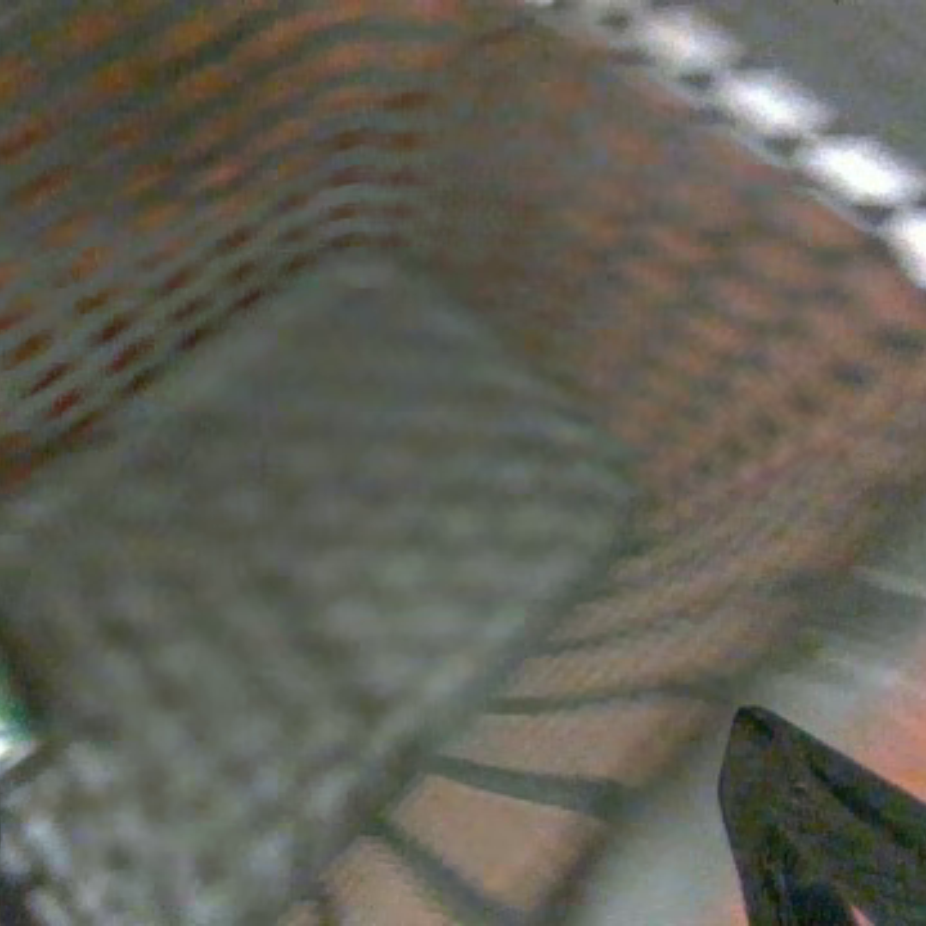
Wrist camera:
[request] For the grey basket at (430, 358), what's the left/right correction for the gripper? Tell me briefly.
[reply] Looks like 3.7 cm right.
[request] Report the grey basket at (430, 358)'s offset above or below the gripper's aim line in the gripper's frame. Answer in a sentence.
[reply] Move 7.6 cm down.
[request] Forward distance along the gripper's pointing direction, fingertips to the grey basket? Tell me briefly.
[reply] 36.3 cm from the fingertips.
